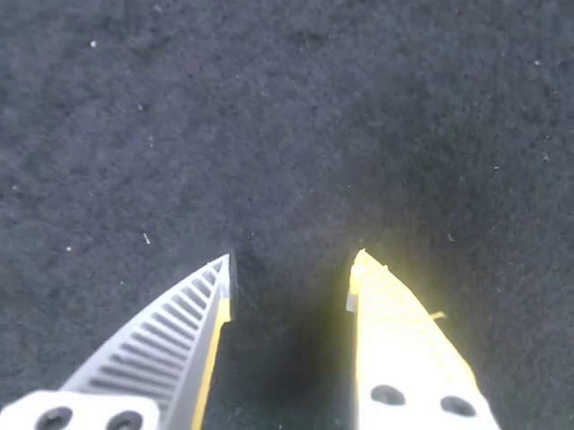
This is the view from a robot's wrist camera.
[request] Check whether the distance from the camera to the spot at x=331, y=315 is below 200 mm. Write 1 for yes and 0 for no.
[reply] 1
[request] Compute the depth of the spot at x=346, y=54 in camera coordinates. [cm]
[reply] ~11.4 cm
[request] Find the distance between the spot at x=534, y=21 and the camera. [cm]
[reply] ~12.1 cm
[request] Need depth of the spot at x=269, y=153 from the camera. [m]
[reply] ~0.116 m
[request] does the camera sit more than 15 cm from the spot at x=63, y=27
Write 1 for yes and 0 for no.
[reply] 0
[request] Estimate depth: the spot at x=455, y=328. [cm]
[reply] ~13.8 cm
